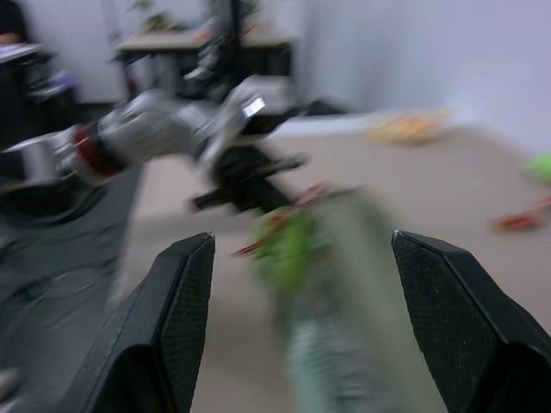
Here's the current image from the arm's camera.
**Would you say the spot at 405,240 is behind the spot at 256,185, depth-wise, from the camera's view? Return JSON.**
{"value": false}

**Depth estimate for the spot at 308,333, please. Report lengths in inches. Return JSON.**
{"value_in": 9.7}

**How far back from the lens is the spot at 263,169? Report lengths in inches. Return JSON.**
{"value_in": 12.3}

**Is the spot at 113,142 more distant from the camera than 8 in? Return JSON.**
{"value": true}

